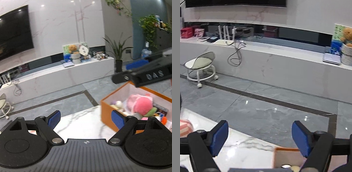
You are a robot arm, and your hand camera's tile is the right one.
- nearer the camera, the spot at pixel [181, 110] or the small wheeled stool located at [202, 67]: spot at pixel [181, 110]
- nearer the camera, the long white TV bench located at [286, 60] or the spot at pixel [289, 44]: long white TV bench located at [286, 60]
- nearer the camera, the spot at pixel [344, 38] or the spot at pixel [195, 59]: spot at pixel [344, 38]
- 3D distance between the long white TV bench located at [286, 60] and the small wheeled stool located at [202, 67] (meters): 0.76
